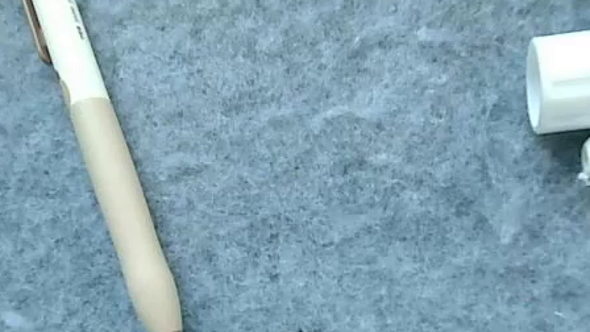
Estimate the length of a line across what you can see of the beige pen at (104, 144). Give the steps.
Actual size ~ 1.1 cm
Endpoints: (82, 152), (124, 137)
Size in the image = sqrt((124 - 82)**2 + (152 - 137)**2) = 45 px
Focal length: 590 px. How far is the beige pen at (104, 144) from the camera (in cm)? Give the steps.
Distance from the camera = focal length * actual size / size in the image = 590 * 1.1 / 45 = 14.4 cm
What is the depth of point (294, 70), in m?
0.14
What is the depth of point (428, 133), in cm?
13.3
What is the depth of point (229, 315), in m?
0.14
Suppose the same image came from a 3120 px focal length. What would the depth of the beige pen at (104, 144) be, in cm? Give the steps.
Distance from the camera = focal length * actual size / size in the image = 3120 * 1.1 / 45 = 76.3 cm
